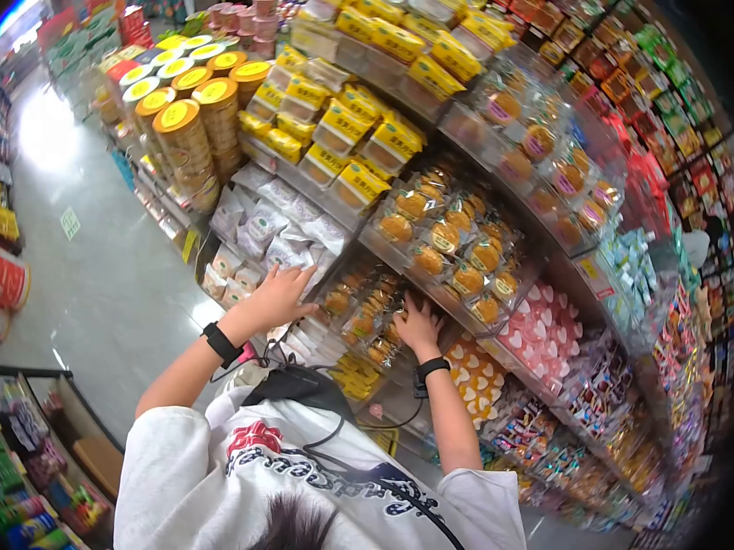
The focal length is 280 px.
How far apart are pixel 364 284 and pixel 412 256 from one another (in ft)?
0.695

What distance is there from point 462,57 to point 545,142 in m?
0.157

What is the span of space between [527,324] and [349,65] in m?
0.599

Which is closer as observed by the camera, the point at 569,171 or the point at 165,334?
the point at 569,171

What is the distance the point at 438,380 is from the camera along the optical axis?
1.510 feet

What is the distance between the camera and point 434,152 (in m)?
0.489

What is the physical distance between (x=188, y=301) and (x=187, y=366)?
3.588 ft

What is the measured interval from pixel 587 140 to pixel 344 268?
68.7 centimetres

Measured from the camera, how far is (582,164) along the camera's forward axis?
0.321 m

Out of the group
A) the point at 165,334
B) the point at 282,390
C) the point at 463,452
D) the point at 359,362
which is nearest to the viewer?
the point at 463,452

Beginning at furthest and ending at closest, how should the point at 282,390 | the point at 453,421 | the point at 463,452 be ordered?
the point at 282,390 > the point at 453,421 > the point at 463,452

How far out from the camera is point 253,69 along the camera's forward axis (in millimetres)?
387

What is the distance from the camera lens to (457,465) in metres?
0.334

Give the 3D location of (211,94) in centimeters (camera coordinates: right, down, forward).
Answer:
(-25.3, -30.6, 34.6)

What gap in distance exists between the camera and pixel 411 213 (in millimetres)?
434

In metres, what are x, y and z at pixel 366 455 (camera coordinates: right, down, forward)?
(0.003, 0.240, 0.321)

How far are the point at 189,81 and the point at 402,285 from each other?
648 mm

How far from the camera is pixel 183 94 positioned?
377mm

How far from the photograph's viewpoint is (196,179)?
0.461m

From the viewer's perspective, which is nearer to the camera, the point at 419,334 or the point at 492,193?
the point at 492,193

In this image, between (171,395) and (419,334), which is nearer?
(171,395)

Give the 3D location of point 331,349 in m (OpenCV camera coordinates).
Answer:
(-0.102, 0.221, 0.809)

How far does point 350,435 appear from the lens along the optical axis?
1.274 ft
